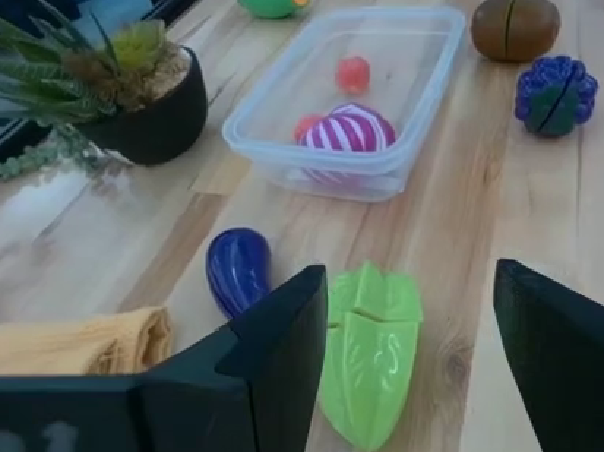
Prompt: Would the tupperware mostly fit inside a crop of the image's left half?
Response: no

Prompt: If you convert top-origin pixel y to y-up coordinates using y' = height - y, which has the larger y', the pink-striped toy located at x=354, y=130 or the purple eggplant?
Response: the pink-striped toy

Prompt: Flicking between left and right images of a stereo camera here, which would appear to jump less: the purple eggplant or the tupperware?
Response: the tupperware

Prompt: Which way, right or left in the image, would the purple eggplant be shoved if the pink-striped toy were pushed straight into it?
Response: left

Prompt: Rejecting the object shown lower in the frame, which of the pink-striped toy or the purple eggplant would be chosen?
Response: the pink-striped toy

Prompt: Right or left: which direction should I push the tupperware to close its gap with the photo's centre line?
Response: left

